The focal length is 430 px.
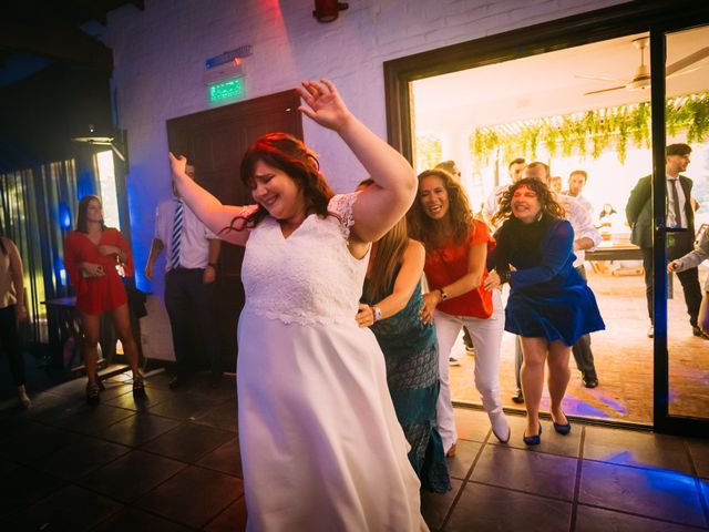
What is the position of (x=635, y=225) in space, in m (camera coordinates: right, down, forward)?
(2.82, -0.41, 4.32)

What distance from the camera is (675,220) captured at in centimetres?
262

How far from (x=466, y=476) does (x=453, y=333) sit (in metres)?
0.79

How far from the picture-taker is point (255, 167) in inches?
56.2

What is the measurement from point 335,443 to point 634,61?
6.34 meters

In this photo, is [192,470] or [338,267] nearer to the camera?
[338,267]

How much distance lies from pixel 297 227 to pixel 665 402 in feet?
8.53

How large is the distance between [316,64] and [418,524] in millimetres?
3177

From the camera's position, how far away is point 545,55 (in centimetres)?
516

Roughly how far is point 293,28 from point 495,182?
270 inches

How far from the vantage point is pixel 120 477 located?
2516 mm

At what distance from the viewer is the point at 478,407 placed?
3180 millimetres

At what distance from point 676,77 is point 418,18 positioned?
201 centimetres

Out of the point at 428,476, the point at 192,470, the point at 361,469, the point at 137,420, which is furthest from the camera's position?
the point at 137,420

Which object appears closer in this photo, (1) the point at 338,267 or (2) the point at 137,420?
(1) the point at 338,267

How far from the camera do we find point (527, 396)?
8.86 ft

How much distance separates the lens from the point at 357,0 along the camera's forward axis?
10.4 ft

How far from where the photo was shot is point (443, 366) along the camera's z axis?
2.53m

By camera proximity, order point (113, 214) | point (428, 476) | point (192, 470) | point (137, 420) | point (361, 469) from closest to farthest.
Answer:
point (361, 469) < point (428, 476) < point (192, 470) < point (137, 420) < point (113, 214)

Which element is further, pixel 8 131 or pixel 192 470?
pixel 8 131

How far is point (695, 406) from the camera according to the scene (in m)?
2.88

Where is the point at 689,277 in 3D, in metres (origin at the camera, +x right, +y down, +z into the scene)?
(3.01, 0.10, 3.88)

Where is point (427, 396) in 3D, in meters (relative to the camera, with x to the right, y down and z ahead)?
(0.35, 0.62, 2.06)
